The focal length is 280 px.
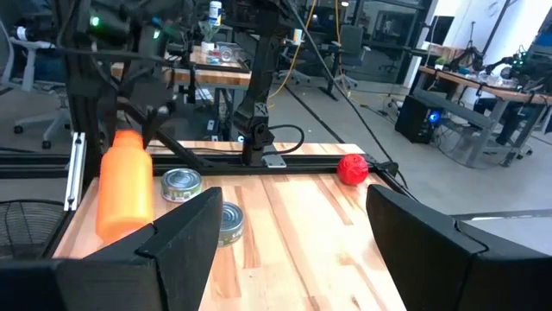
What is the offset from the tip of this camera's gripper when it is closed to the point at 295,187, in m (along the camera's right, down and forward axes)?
(0.040, 0.063, 0.588)

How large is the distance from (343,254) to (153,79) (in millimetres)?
445

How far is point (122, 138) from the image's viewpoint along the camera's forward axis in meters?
0.461

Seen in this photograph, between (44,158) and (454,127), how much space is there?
12.741 ft

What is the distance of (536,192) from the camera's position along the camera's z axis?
2766 millimetres

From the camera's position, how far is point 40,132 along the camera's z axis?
2.358 meters

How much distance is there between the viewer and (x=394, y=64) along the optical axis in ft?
17.771

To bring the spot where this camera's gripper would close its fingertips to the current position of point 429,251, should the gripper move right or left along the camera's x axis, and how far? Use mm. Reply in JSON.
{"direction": "right", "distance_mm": 29}

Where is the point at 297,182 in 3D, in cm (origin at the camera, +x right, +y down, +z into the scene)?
(5.8, 7.3, 71.5)

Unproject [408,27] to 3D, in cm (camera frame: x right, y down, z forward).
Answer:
(242.5, -230.2, 505.8)

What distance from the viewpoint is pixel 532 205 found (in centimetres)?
253.1

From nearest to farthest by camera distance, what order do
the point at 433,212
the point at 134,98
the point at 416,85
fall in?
1. the point at 433,212
2. the point at 134,98
3. the point at 416,85

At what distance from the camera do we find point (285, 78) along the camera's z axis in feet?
14.738

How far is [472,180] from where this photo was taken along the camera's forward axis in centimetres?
278.7

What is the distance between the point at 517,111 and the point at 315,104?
2.414 m

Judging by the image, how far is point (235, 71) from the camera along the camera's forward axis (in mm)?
1661

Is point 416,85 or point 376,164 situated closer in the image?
point 376,164

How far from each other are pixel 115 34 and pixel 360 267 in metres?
0.541

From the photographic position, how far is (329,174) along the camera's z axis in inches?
30.72

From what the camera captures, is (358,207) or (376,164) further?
(376,164)

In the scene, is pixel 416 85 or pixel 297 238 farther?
pixel 416 85

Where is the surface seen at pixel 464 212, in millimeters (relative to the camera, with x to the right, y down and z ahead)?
(1541, 479, 2260)

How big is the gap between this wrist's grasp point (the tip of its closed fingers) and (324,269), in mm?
419

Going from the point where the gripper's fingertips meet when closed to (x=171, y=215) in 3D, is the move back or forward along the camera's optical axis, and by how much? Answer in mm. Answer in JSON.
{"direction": "back", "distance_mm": 31}

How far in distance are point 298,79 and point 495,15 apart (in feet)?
9.325

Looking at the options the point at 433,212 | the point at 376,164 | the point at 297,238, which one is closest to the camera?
the point at 433,212

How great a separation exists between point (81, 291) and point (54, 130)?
2888 mm
